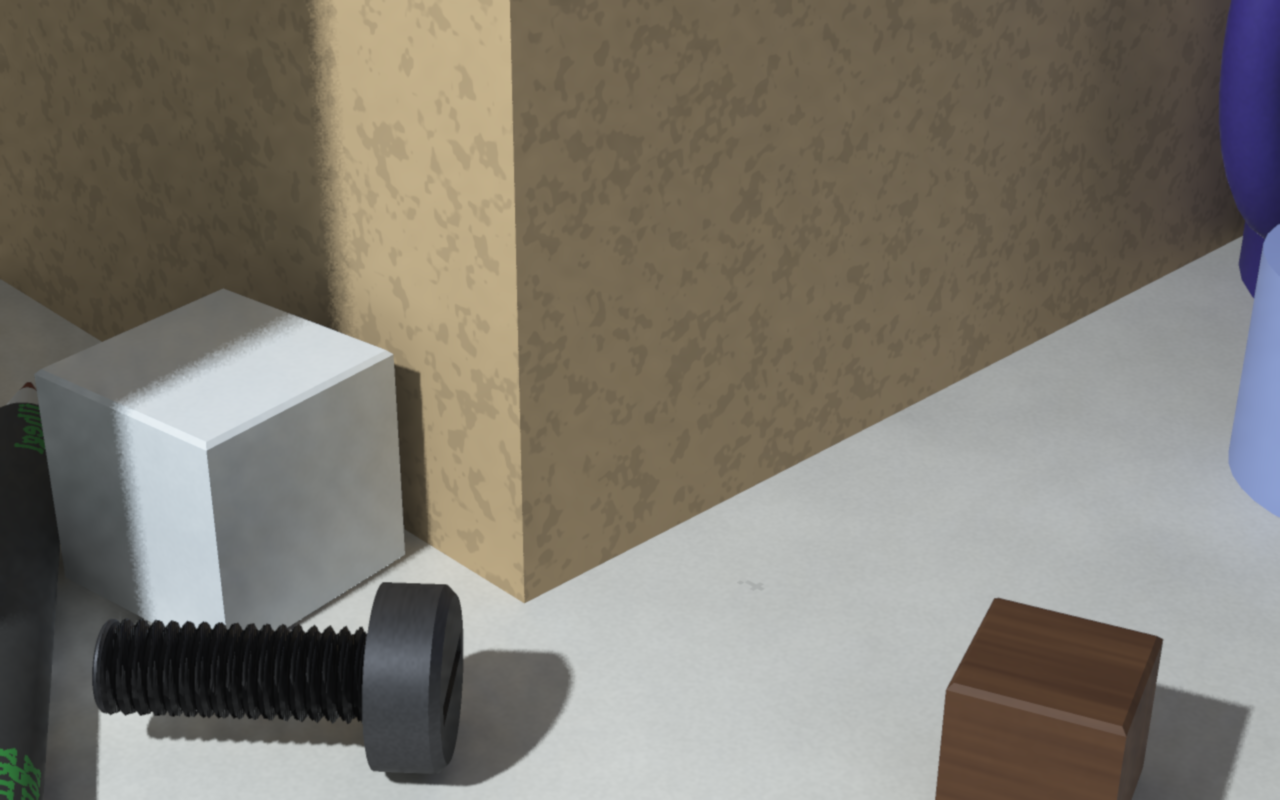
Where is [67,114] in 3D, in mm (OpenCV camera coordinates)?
(-94, -47, 328)

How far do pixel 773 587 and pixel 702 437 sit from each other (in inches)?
1.01

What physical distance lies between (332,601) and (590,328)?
0.053 meters

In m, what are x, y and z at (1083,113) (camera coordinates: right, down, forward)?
(0.074, -0.048, 0.334)

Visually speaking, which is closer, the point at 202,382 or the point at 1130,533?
the point at 202,382

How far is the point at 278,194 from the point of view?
0.944 ft

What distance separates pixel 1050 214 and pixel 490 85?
0.424 ft

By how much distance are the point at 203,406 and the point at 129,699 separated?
0.039 meters

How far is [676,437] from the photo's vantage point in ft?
0.941

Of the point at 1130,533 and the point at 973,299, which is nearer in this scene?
the point at 1130,533

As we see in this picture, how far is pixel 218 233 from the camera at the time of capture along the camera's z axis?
304 mm

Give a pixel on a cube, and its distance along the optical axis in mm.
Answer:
(1047,708), 222 mm

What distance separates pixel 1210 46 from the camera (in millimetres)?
356

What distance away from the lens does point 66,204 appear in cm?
33.9

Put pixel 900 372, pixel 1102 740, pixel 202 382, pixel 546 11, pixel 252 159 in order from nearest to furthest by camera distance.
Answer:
pixel 1102 740
pixel 546 11
pixel 202 382
pixel 252 159
pixel 900 372

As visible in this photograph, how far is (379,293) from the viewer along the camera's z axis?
27.7cm

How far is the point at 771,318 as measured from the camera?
29.3 cm

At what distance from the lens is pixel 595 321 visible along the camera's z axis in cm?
26.6
